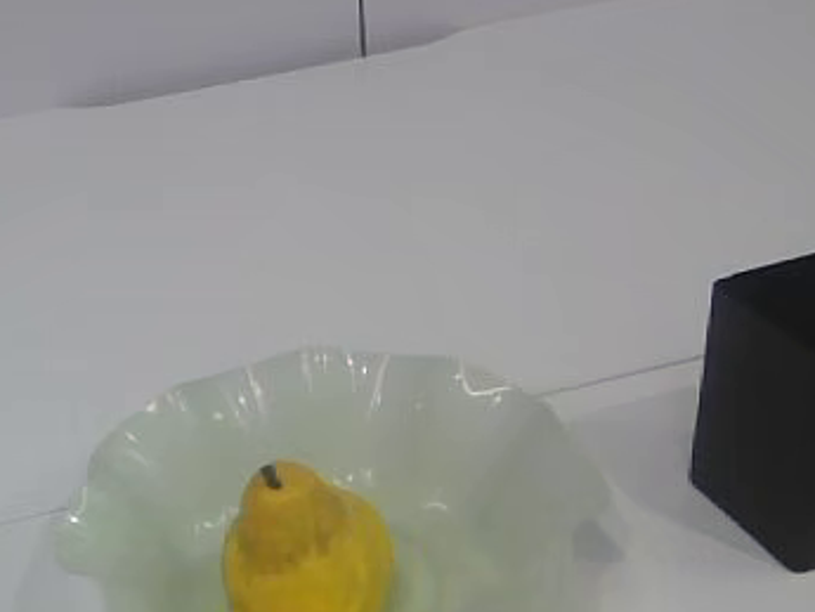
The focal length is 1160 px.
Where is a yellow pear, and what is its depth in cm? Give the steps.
Position in the image: (310, 561)
Edges: (228, 537), (386, 600)
Size in pixels = sqrt((386 - 228)**2 + (600 - 537)**2) = 170 px
Real size ~ 6.6 cm
Depth = focal length * real size / size in pixels = 1160 * 6.6 / 170 = 45.0 cm
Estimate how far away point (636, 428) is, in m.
0.572
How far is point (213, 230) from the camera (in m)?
0.819
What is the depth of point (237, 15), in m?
1.066
